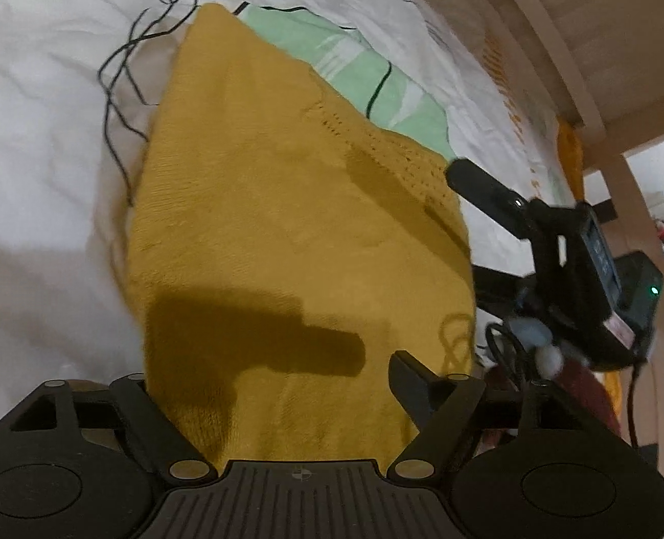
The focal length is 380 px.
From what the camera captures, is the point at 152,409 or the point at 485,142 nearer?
the point at 152,409

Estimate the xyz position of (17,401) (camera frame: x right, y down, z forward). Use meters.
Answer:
(-0.087, 0.037, 0.074)

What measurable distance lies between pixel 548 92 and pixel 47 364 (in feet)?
4.156

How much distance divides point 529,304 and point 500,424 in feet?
0.397

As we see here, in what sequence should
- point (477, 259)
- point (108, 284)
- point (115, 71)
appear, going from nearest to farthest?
point (108, 284) → point (115, 71) → point (477, 259)

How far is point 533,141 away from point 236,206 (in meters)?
0.775

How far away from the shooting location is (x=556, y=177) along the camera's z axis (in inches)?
30.19

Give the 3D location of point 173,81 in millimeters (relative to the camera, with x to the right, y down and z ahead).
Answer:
(-66, -80, 138)

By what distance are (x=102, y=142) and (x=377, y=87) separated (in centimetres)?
21.5

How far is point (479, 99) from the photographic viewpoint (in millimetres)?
503

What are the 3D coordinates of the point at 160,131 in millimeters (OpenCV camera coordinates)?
(-65, -54, 129)

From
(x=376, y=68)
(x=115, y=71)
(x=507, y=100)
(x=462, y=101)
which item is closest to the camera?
(x=115, y=71)

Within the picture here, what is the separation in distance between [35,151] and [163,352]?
0.083 meters

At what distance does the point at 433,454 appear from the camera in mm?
66

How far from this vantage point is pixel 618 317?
156mm

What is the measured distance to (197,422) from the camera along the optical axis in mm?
110

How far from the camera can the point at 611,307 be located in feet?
0.485

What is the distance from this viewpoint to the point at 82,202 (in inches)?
4.19

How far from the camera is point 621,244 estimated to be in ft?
2.786

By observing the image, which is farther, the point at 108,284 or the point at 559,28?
the point at 559,28

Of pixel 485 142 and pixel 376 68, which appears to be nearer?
pixel 376 68

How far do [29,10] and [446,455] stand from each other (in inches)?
8.56

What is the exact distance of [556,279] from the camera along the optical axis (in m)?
0.166
